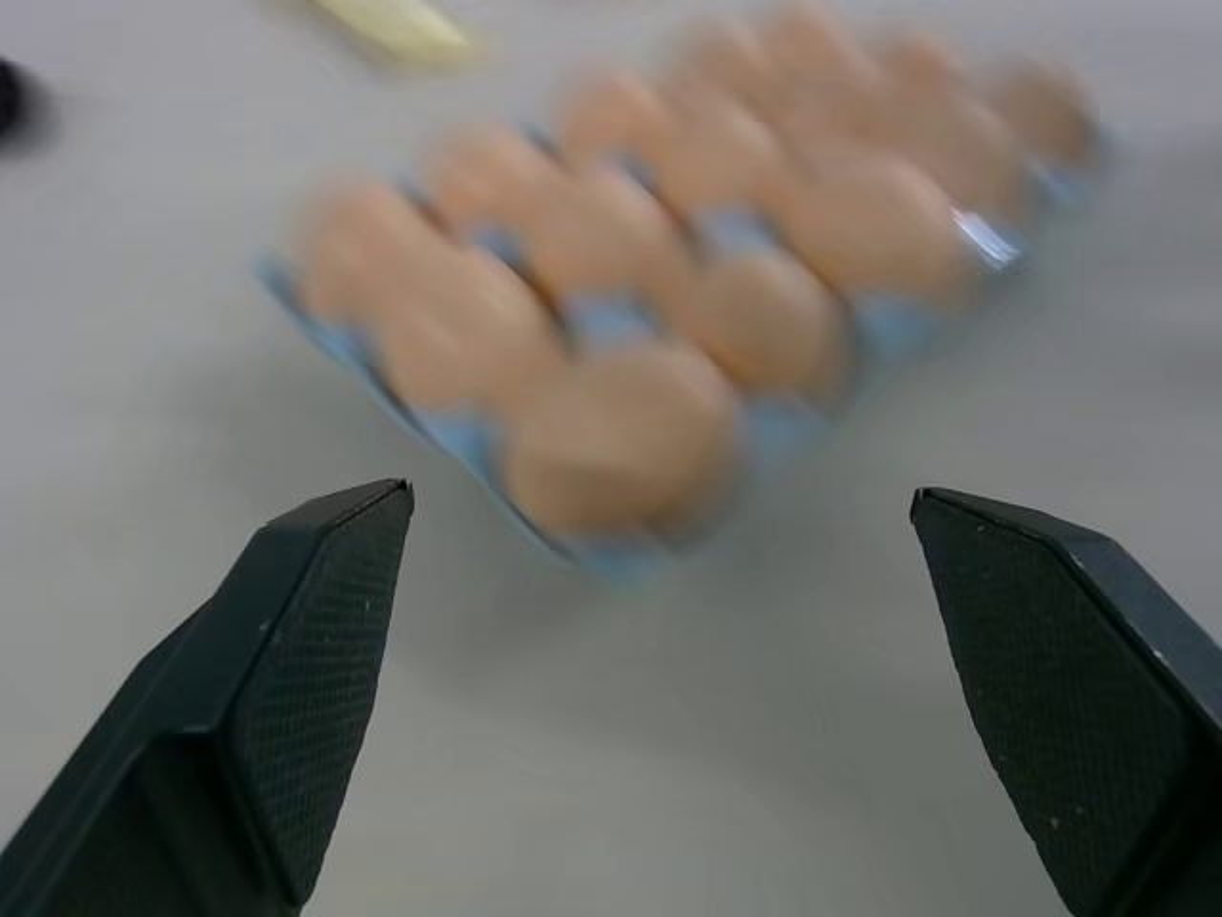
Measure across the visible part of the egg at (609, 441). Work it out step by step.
Real size ≈ 5.0 cm
Edges: (500, 456), (735, 425)
Size in the image = √((735 - 500)² + (456 - 425)²) = 237 px
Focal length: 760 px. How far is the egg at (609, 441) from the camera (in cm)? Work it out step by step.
Distance from the camera = focal length · real size / size in the image = 760 · 5.0 / 237 = 16.0 cm
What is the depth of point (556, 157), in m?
0.225
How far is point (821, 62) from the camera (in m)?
0.230
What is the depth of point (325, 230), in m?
0.186
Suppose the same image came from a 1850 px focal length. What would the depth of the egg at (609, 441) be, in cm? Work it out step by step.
Distance from the camera = focal length · real size / size in the image = 1850 · 5.0 / 237 = 39.0 cm
